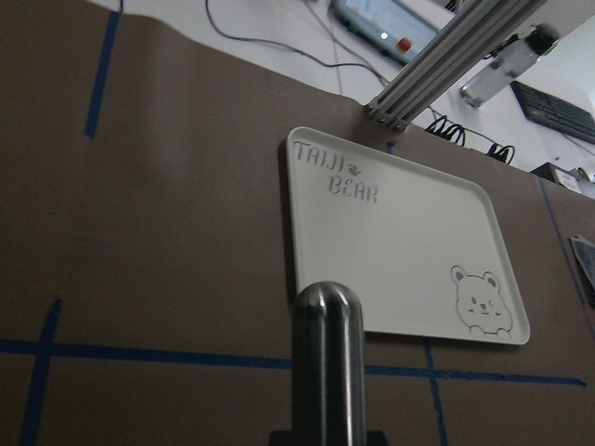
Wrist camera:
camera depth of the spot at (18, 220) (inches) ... 13.8
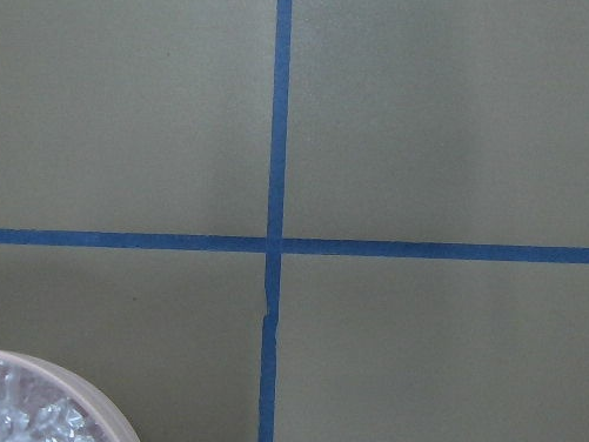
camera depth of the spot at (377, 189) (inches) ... 13.9
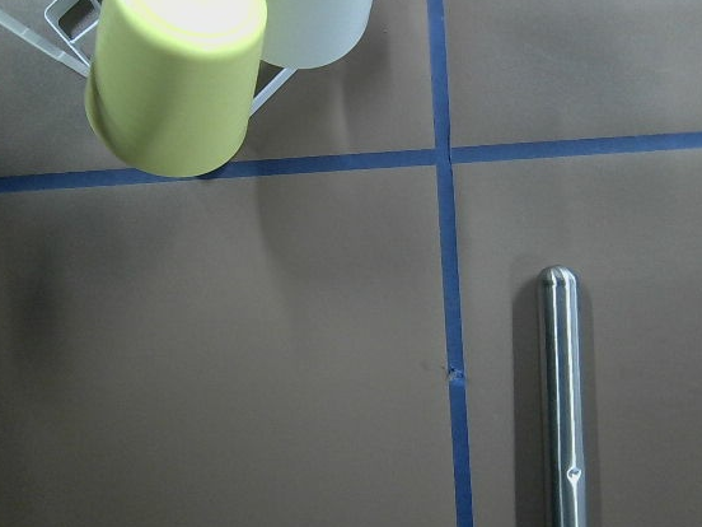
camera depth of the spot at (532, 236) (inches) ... 14.1
